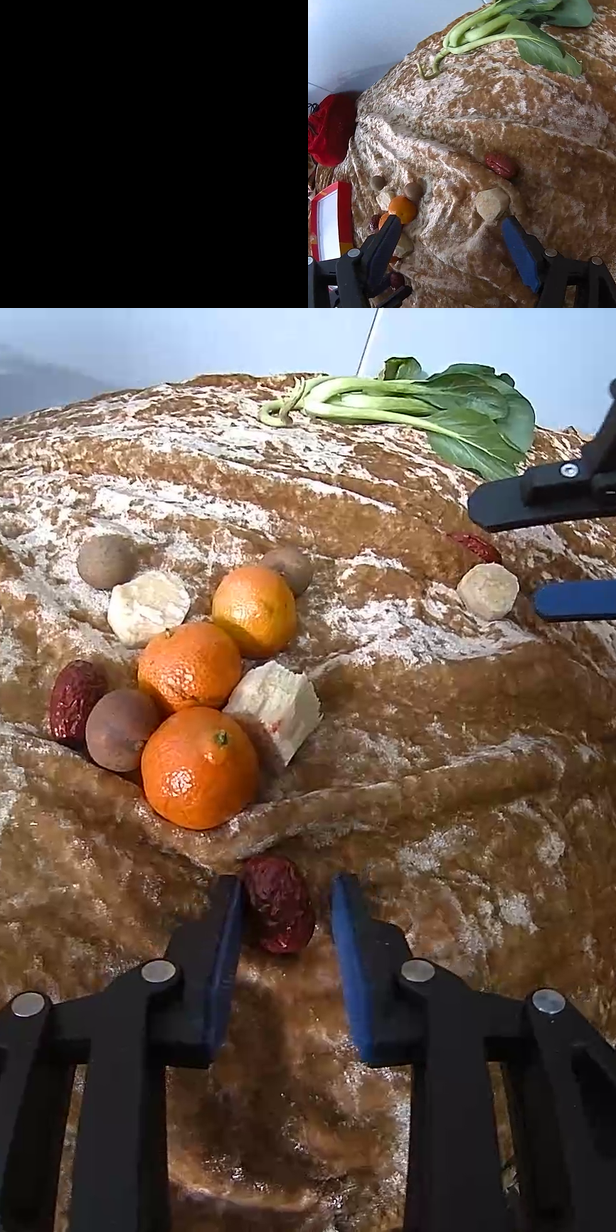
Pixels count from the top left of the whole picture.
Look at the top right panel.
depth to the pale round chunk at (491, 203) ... 134mm
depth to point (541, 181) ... 128mm
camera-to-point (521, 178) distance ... 137mm
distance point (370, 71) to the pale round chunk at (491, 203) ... 359mm
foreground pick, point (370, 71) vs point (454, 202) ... point (454, 202)
